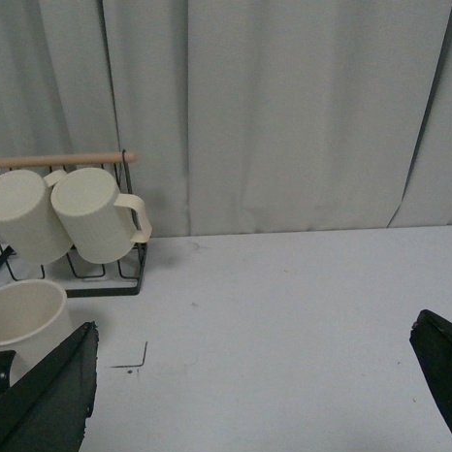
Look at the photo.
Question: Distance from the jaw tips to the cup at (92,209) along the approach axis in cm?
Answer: ~30.4 cm

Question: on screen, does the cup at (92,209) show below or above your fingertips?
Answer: above

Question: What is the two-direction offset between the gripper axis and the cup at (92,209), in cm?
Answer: 13.5 cm to the left, 11.4 cm down

